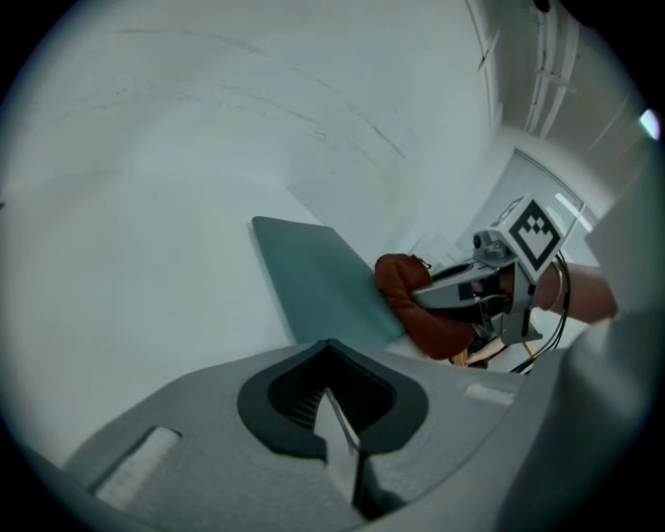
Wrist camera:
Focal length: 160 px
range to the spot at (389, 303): 0.195 m
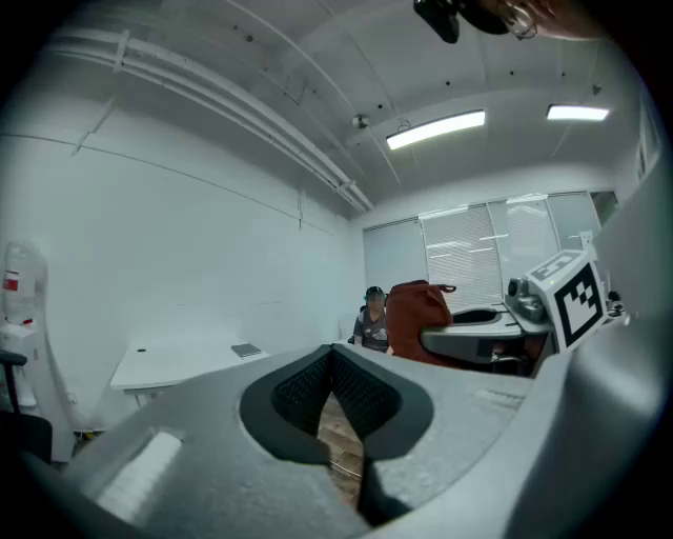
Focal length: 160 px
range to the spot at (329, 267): 2.546 m
